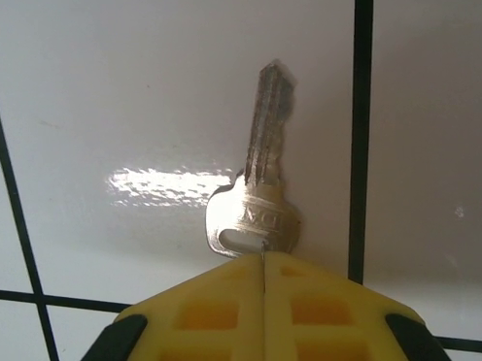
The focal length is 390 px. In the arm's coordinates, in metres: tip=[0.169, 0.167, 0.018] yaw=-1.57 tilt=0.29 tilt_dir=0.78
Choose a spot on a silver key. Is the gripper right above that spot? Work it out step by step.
Silver key: pixel (262, 172)
Spot straight below the gripper: (270, 252)
Offset right in the picture ≈ -0.001 m
Offset up in the picture ≈ 0.023 m
Picture right, in the arm's axes = (cos(yaw), sin(yaw)) = (cos(-1.57), sin(-1.57)) = (0.001, -1.000)
Picture up, in the arm's axes = (-sin(yaw), cos(yaw)) = (1.000, 0.001)
Move = offset right × picture right + offset up × picture up = -0.001 × (0.001, -1.000) + 0.023 × (1.000, 0.001) = (0.023, 0.001) m
Target = tip + move = (0.169, 0.167) + (0.023, 0.001) = (0.192, 0.168) m
Distance to move = √(0.023² + 0.001²) = 0.023 m
Lined up (within 0.02 m)? 0.023 ≥ 0.02, so no
